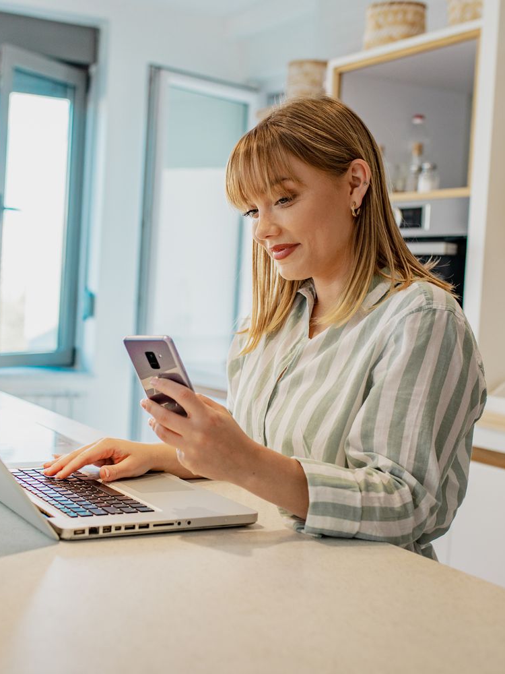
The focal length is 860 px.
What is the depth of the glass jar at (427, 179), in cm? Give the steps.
Edges: (427, 161), (427, 192)
Actual size ≈ 9.9 cm
Size in pixels = 192 - 161 = 31 px
Depth = focal length × actual size / size in pixels = 860 × 9.9 / 31 = 274.6 cm
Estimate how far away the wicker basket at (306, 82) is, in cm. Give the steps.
Edges: (286, 79), (325, 79)
Actual size ≈ 15.2 cm
Size in pixels = 325 - 286 = 39 px
Depth = focal length × actual size / size in pixels = 860 × 15.2 / 39 = 335.2 cm
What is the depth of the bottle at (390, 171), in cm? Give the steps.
Edges: (384, 145), (394, 192)
Actual size ≈ 16.4 cm
Size in pixels = √((394 - 384)² + (192 - 145)²) = 48 px
Depth = focal length × actual size / size in pixels = 860 × 16.4 / 48 = 293.8 cm
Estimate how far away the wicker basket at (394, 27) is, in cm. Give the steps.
Edges: (364, 25), (426, 25)
Actual size ≈ 20.4 cm
Size in pixels = 426 - 364 = 62 px
Depth = focal length × actual size / size in pixels = 860 × 20.4 / 62 = 283.0 cm
